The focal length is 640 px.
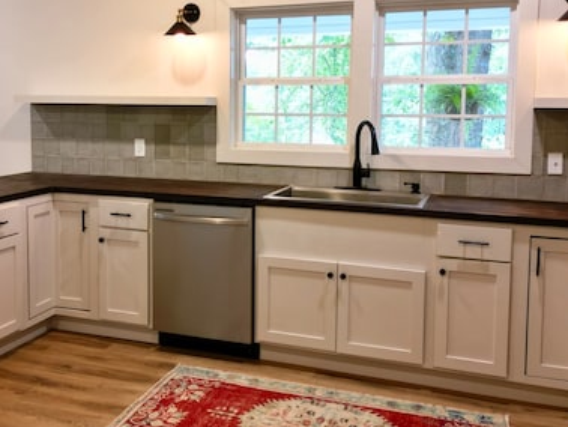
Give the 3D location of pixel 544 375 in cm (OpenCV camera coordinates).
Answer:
(118, 73, 308)

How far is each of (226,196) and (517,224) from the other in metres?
1.43

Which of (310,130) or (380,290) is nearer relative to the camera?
(380,290)

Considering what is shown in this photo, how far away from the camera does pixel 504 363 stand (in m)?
3.12

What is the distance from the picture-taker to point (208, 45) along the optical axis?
3.85m

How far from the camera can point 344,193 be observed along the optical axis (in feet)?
12.0

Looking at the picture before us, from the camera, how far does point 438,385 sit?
10.8ft

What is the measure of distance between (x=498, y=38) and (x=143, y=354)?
102 inches

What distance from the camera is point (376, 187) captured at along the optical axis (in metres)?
3.67

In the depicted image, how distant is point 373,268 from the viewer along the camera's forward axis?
322 cm

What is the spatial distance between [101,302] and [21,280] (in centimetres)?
48

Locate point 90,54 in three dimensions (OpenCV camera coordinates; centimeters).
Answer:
(-128, -105, 407)

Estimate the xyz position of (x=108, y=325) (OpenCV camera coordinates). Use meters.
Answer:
(-1.04, 0.66, 3.76)

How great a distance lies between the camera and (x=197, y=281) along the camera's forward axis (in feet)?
11.4

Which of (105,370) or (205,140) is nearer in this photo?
(105,370)

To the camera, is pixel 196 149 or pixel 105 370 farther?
pixel 196 149

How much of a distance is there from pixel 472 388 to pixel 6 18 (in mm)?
3675

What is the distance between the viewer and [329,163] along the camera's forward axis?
372 centimetres

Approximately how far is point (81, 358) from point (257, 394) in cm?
104

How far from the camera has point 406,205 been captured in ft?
11.1

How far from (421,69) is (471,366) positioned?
161 cm
